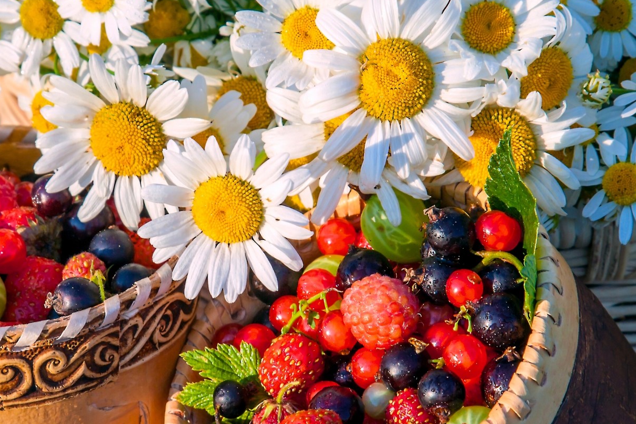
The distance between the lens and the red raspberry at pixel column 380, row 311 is 30.7 cm.
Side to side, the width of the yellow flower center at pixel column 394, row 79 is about 2.0 cm.
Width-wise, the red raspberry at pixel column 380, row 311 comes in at 2.0 cm.
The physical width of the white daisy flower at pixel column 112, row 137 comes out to 3.9 cm.
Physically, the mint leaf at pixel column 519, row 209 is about 4.5 cm in length.
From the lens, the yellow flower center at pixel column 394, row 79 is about 30.2 cm away.
